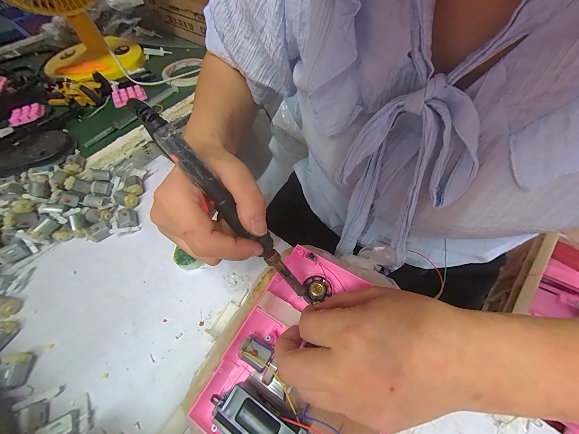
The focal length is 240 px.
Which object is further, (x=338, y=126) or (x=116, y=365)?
(x=116, y=365)

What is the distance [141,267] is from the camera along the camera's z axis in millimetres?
291

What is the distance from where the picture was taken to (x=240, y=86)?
0.309m

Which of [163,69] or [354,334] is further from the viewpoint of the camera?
[163,69]

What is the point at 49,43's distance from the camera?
61.3 centimetres

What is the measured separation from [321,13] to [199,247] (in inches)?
7.36

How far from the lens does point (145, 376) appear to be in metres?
0.232

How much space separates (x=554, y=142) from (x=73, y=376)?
426 mm

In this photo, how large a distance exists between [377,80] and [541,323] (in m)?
0.187

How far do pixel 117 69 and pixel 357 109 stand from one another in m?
0.553

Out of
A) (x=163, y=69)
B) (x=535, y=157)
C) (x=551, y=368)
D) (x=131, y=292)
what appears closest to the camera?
(x=551, y=368)

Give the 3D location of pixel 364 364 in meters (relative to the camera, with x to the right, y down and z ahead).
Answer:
(0.042, 0.084, 0.138)

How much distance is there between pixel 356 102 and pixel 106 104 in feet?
1.663

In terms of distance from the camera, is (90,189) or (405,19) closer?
(405,19)

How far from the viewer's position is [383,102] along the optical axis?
192mm

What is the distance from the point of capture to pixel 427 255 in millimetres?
316

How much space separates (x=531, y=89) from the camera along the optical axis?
0.458 feet

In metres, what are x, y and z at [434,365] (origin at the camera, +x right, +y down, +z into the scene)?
(0.082, 0.083, 0.137)

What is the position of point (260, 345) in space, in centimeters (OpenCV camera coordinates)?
(-2.4, 10.5, 19.9)

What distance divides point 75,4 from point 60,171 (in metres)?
0.325

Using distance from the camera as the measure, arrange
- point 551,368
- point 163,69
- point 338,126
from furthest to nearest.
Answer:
point 163,69, point 338,126, point 551,368

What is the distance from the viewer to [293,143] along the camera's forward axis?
719 mm

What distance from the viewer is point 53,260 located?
30.1 cm
